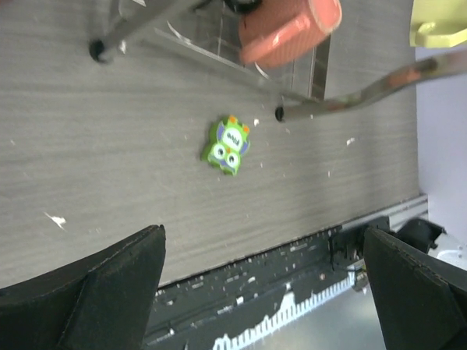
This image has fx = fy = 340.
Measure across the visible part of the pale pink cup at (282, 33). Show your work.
Actual span ≈ 10.7 cm
Edge pixels: (239, 33), (330, 33)
Span in the image = 330 - 239 = 91 px
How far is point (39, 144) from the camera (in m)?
0.319
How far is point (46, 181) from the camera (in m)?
0.324
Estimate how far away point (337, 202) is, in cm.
63.0
